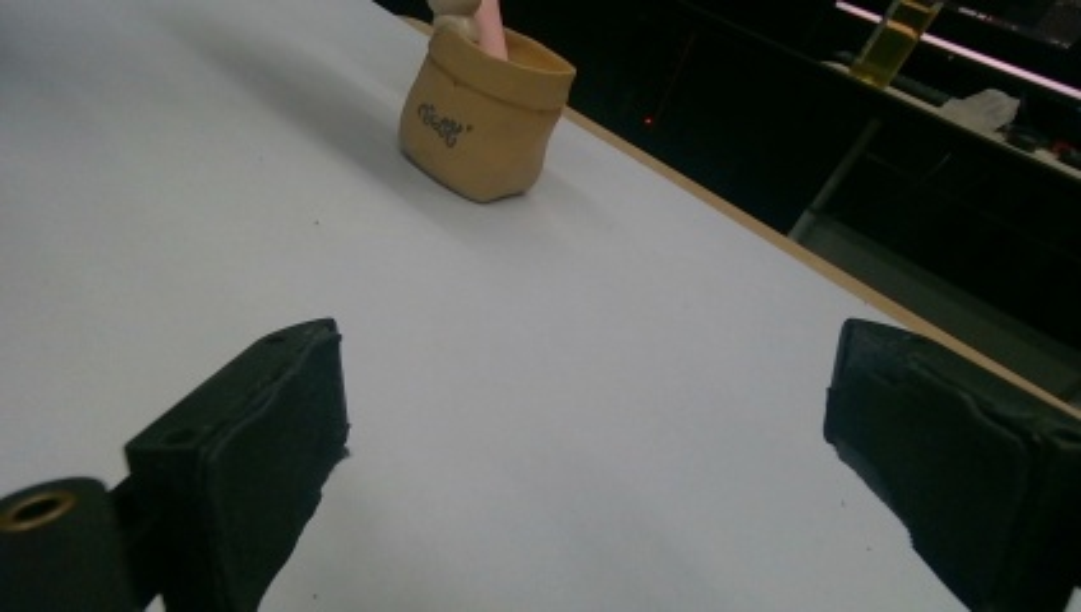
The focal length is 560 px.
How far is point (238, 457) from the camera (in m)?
0.06
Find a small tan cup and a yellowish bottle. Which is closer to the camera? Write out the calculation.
Small tan cup: pixel (483, 108), depth: about 27.7 cm
Yellowish bottle: pixel (875, 57), depth: about 108.6 cm
Comparison: 27.7 < 108.6
Closer: small tan cup
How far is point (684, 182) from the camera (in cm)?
52.4
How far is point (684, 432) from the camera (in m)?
0.21
